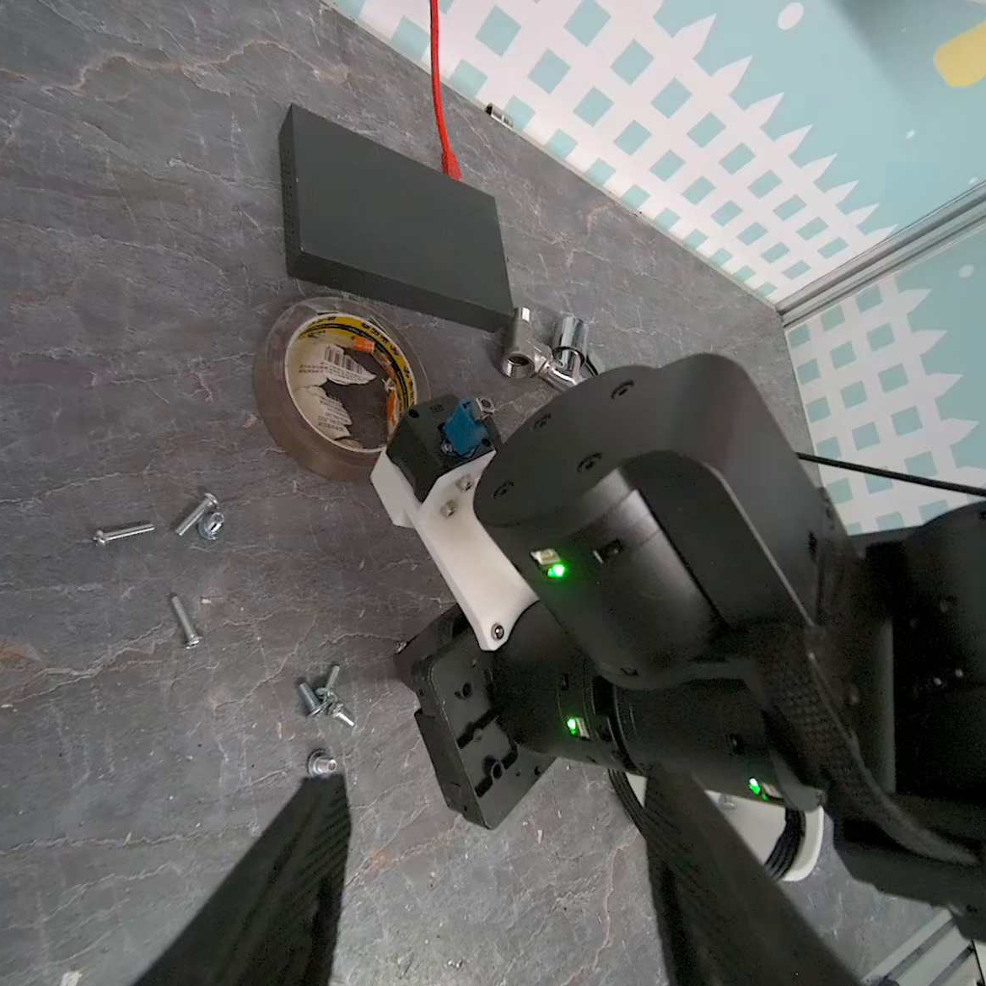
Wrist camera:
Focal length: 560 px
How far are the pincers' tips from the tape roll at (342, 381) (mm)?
I'd put it at 263 millimetres.
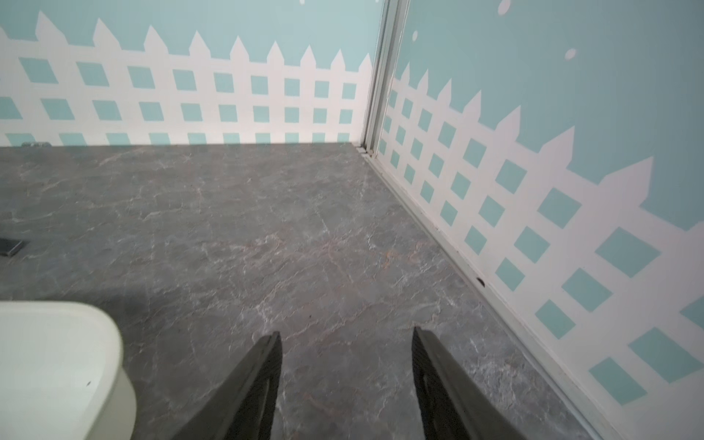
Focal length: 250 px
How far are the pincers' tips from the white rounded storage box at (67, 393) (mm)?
I'd put it at 193 millimetres.
